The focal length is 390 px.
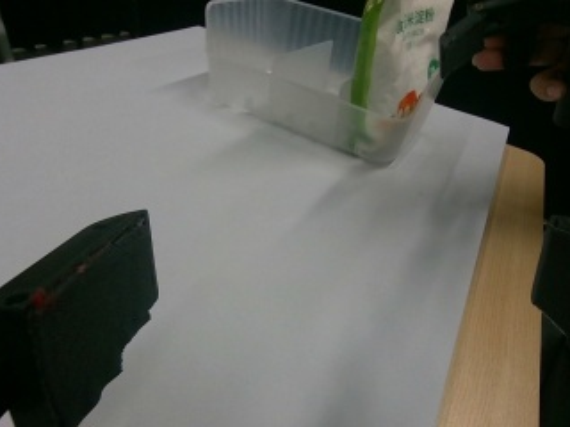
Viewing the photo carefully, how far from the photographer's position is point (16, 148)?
310 mm

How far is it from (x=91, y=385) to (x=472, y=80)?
0.660m

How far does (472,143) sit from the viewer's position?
42.8cm

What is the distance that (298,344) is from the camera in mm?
204

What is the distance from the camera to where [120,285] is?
0.248 feet

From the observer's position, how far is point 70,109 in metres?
0.370

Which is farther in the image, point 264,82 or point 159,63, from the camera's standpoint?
point 159,63

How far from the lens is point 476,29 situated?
223mm

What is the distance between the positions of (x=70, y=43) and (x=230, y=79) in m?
2.321

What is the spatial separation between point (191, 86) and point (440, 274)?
34.1cm

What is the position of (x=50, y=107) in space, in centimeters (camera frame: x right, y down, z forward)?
(-21.6, -9.8, 36.9)

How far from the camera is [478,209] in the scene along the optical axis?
32.4 centimetres

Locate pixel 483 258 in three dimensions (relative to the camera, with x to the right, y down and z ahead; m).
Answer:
(0.159, 0.036, 0.300)

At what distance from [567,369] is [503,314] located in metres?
0.048

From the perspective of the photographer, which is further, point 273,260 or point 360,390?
point 273,260

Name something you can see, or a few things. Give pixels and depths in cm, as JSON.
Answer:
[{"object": "container", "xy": [276, 68], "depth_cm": 37.6}]

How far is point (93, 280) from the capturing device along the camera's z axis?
68mm

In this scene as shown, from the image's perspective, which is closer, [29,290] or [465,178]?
[29,290]
